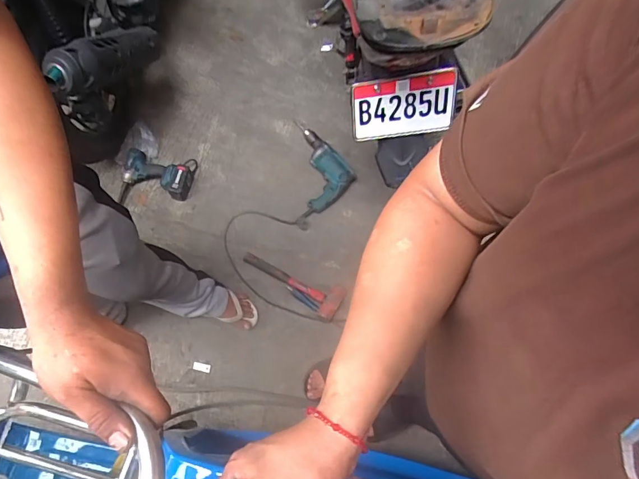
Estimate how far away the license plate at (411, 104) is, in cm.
103.3
